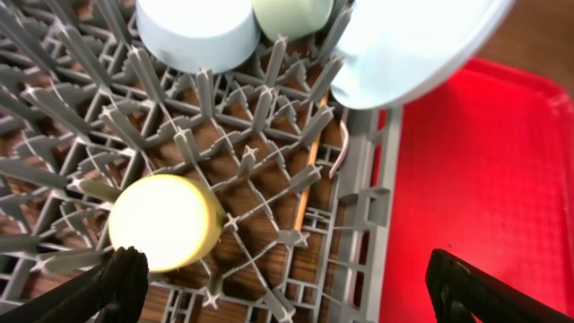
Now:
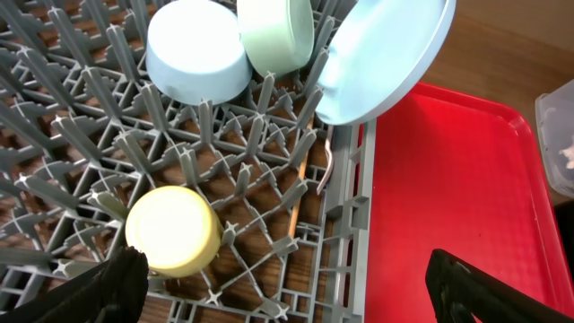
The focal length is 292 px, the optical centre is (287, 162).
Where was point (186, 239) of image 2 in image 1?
[180, 238]
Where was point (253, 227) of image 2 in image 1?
[258, 212]
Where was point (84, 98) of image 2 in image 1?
[68, 61]
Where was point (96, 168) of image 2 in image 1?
[84, 143]
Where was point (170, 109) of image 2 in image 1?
[167, 76]
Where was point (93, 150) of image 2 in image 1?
[79, 124]
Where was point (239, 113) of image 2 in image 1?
[245, 83]
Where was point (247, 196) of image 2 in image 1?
[251, 176]
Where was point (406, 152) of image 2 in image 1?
[430, 130]
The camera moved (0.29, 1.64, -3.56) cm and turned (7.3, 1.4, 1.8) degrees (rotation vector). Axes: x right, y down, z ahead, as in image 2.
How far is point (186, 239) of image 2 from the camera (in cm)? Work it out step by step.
In image 1: (180, 238)
Lens distortion: small
Corrected for the turn = (180, 238) rotated by (-7.3, -1.4, -1.8) degrees = (170, 284)
Shift in y = 284 - 239 = 45 px
Pixels from centre = 284 - 162 = 122 px
Depth = (focal length · move down - pixels from centre · move ahead) / shift = (292 · 1.64 - 122 · (-3.56)) / 45 = (478.88 - (-434.32)) / 45 = 913.2 / 45 = 20.3 cm
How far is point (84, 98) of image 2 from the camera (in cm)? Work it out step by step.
In image 1: (68, 61)
Lens distortion: small
Corrected for the turn = (68, 61) rotated by (-7.3, -1.4, -1.8) degrees = (62, 106)
Shift in x = 62 - 84 = -22 px
Pixels from centre = 62 - 287 = -225 px
Depth = (focal length · move right - pixels from centre · move ahead) / shift = (292 · 0.29 - (-225) · (-3.56)) / (-22) = (84.68 - 801) / (-22) = -716.32 / (-22) = 32.6 cm
